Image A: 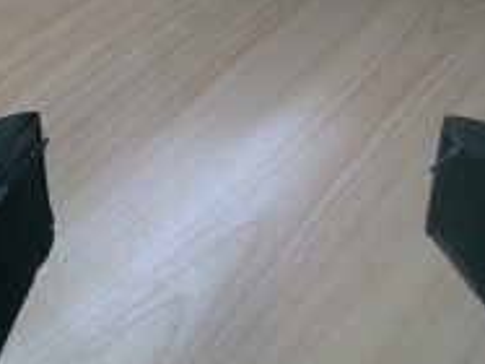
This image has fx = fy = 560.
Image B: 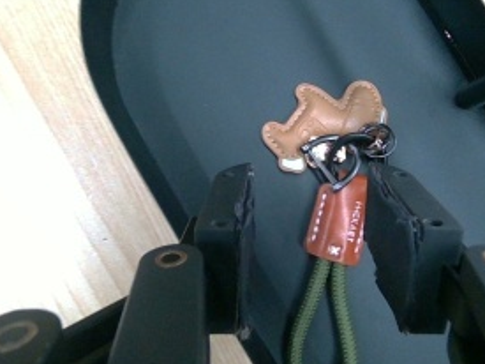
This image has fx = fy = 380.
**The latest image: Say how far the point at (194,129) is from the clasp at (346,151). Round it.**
7 centimeters.

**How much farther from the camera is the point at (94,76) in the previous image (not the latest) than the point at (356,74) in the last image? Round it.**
5 centimeters.

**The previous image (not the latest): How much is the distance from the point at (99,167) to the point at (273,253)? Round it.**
7 centimeters.

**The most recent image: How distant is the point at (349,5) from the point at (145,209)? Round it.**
14 centimeters.

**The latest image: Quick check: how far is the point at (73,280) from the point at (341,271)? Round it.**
12 centimeters.

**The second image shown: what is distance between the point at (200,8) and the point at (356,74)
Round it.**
8 centimeters.

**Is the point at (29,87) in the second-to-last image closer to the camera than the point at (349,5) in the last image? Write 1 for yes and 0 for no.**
0

